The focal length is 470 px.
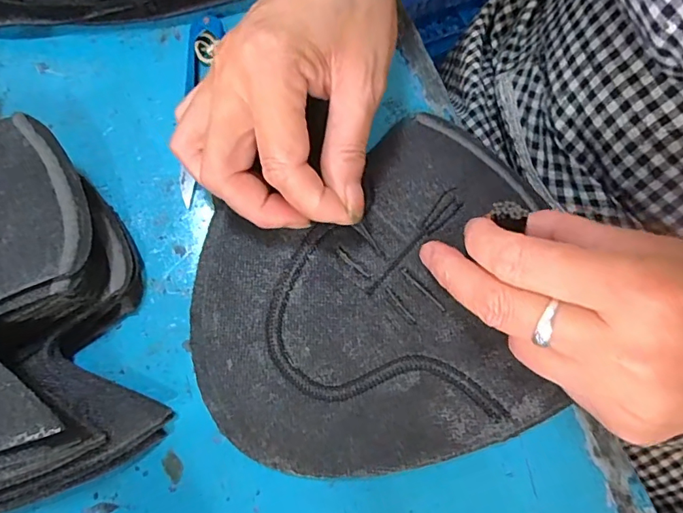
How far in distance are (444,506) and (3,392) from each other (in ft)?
0.596

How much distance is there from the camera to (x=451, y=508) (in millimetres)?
205

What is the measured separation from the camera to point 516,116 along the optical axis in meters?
0.345

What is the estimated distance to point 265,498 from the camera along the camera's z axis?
204mm

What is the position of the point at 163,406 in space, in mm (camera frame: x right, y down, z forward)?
(-80, 67, 209)

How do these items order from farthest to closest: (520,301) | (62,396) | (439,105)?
(439,105) → (62,396) → (520,301)

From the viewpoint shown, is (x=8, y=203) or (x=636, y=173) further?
(x=636, y=173)

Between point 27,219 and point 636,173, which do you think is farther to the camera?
point 636,173

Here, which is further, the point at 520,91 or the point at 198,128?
the point at 520,91

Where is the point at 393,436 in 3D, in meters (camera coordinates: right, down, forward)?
(0.022, 0.077, 0.204)

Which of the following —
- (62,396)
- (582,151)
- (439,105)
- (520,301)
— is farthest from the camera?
(582,151)

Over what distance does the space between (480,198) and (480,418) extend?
10.2 centimetres

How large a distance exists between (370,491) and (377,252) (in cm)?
10.6

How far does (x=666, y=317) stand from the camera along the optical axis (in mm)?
151

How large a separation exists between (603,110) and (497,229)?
6.01 inches

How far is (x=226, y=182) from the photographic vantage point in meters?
0.199

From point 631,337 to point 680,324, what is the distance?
0.046 feet

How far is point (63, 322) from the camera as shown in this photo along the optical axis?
8.14 inches

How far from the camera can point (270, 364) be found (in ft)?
0.693

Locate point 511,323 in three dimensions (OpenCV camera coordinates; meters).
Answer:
(0.063, 0.025, 0.177)

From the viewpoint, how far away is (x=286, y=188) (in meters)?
0.193

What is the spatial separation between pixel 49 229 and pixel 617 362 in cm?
22.6

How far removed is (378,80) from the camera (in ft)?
0.660
